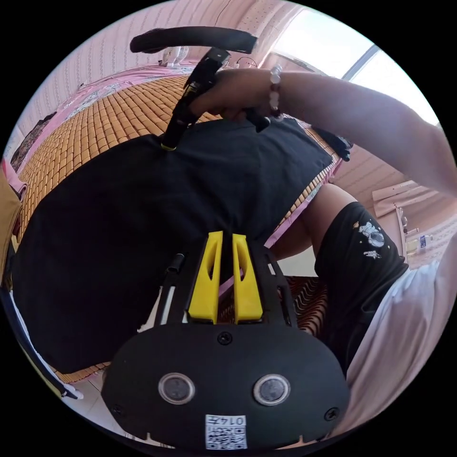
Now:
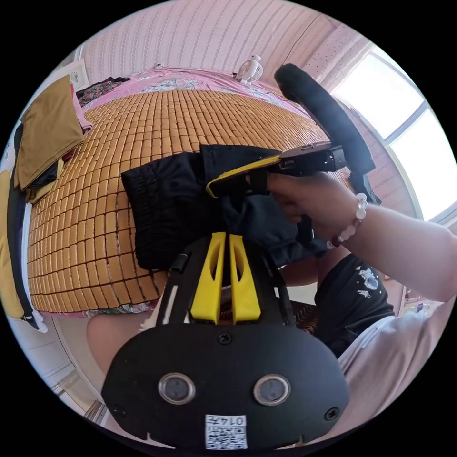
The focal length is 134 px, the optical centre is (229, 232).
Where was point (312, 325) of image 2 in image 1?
[322, 303]
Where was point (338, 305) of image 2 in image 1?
[346, 275]
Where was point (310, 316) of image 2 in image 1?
[316, 293]
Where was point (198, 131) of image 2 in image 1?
[119, 133]
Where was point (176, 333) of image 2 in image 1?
on the gripper
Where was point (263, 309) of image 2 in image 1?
on the gripper
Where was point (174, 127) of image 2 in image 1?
[94, 142]
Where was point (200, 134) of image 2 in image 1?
[121, 135]
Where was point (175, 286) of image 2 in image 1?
on the gripper
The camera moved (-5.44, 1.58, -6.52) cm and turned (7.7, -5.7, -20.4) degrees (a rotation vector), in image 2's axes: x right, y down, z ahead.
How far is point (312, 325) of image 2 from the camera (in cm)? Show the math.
Match in image 1: (322, 303)
Lens distortion: too large to triangulate
Estimated depth: about 23.9 cm
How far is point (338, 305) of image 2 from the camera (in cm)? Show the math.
Match in image 1: (346, 275)
Lens distortion: too large to triangulate
Estimated depth: about 22.2 cm
